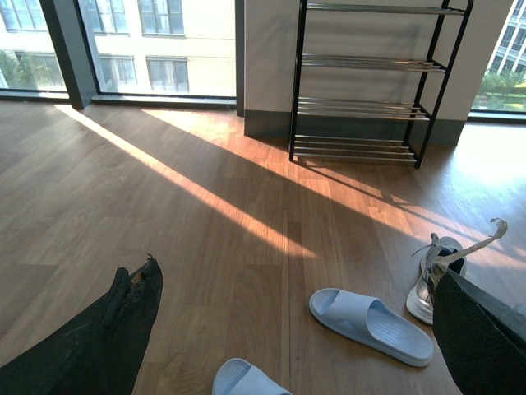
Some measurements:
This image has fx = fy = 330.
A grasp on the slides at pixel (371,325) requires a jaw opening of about 91 millimeters.
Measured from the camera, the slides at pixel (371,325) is 629 millimeters away.
